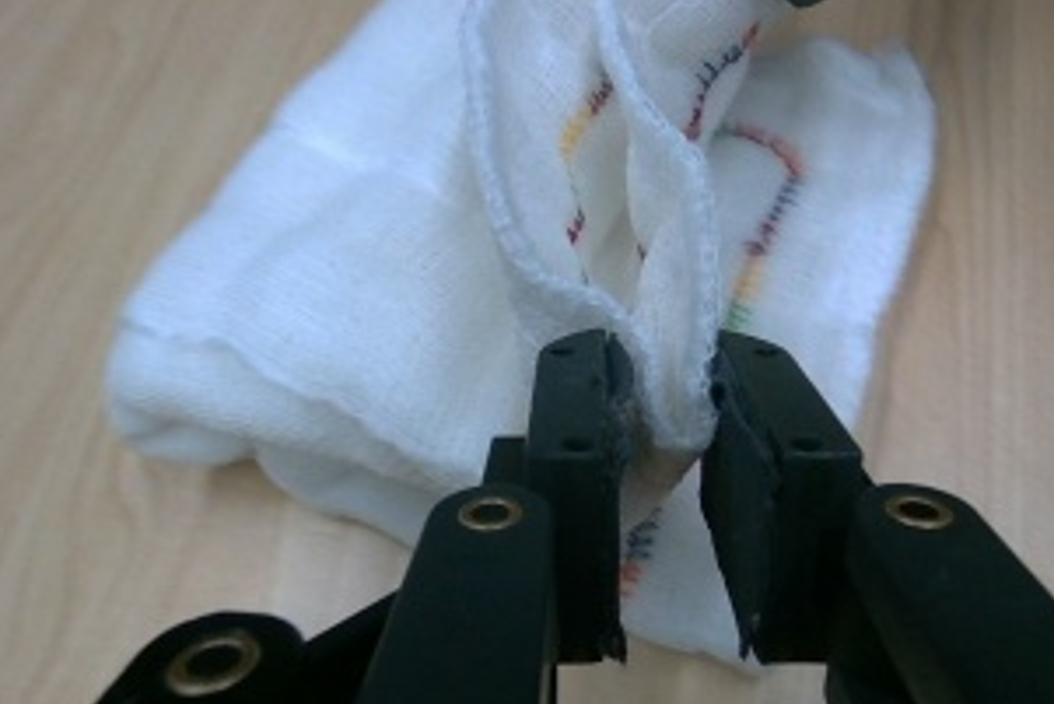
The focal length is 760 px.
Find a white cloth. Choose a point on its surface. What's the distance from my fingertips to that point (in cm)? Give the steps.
Where the fingertips would meet: pixel (675, 460), depth ~ 11.2 cm
White cloth: pixel (541, 169), depth ~ 11.2 cm
Ahead = object depth - fingertip depth = 11.2 - 11.2 = 0.0 cm
Right of the fingertips ~ -2.0 cm
Down from the fingertips ~ -4.3 cm
Straight-line distance = sqrt(ahead**2 + right**2 + down**2) = sqrt(0.0**2 + (-2.0)**2 + (-4.3)**2) = 4.7 cm
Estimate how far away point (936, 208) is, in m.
0.167
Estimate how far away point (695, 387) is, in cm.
9.7
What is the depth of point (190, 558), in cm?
15.1
